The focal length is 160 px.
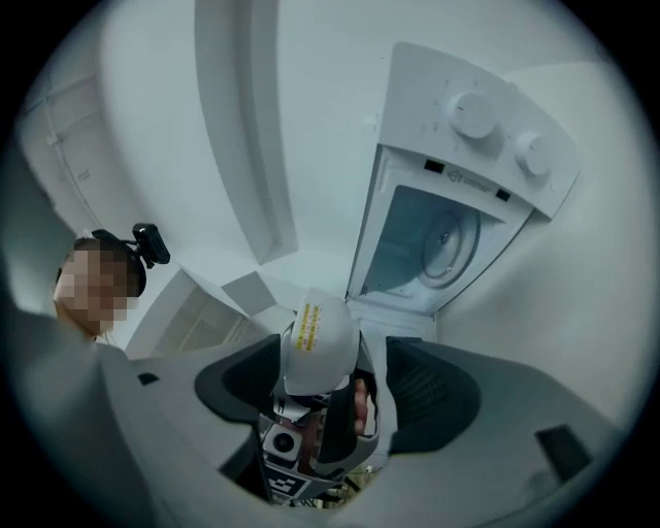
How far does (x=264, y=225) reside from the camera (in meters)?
0.685

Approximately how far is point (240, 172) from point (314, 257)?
47.7 centimetres

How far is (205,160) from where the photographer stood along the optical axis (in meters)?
0.355

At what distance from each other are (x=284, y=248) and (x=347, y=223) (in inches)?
15.11

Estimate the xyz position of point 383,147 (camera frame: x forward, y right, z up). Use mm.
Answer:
(141, 55, 121)

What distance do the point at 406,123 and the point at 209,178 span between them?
58.3 centimetres

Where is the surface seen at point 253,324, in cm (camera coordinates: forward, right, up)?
(278.0, -154.1, -125.1)

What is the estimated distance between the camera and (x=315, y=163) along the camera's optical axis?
441mm

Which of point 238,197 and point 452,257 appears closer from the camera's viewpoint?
point 452,257

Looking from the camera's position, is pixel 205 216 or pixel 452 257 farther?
pixel 205 216

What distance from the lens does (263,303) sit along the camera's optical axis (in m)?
0.929

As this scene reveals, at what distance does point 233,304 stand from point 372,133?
1066mm

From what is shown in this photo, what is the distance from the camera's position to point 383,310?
1.159ft

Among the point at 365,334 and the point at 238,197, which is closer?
the point at 365,334

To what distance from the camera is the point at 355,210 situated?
1.716 feet

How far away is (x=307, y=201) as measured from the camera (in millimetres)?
556

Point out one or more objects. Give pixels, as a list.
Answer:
- bowl [320, 340]

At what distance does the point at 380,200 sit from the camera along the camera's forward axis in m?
0.188
